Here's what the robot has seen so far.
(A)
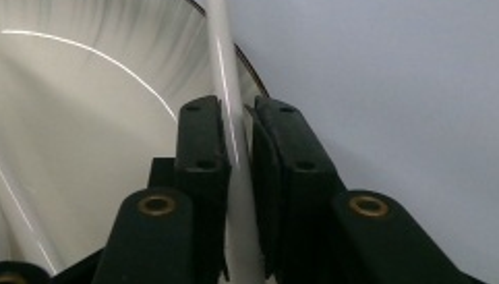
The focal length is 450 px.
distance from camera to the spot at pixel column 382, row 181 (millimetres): 144
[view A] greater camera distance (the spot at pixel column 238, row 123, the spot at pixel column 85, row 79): spot at pixel column 85, row 79
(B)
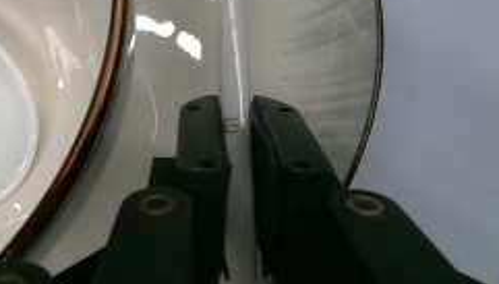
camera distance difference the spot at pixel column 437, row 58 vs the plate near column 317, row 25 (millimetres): 26
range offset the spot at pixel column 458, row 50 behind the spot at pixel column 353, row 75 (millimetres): 31
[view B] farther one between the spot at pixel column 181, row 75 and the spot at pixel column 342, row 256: spot at pixel column 181, row 75
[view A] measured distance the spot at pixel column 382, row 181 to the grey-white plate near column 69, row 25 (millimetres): 109
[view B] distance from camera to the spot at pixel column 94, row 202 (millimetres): 105
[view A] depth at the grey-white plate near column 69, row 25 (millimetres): 136
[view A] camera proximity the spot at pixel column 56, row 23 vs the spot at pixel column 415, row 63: spot at pixel column 56, row 23
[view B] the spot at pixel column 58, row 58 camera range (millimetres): 109
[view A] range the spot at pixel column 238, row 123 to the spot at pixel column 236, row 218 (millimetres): 21
